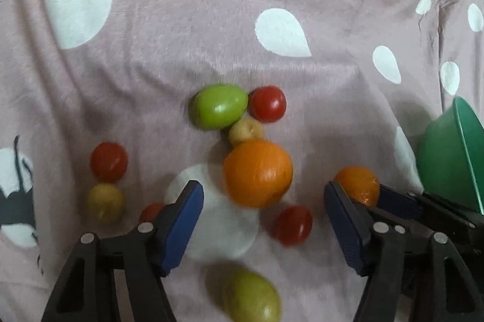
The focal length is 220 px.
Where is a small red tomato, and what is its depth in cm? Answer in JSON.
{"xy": [267, 102], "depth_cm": 16.8}
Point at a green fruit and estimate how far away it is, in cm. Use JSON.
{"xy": [218, 106], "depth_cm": 14.8}
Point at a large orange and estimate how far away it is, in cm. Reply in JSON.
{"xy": [257, 169], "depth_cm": 12.2}
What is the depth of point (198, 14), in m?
0.15
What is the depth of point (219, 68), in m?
0.16
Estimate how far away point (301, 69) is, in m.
0.19
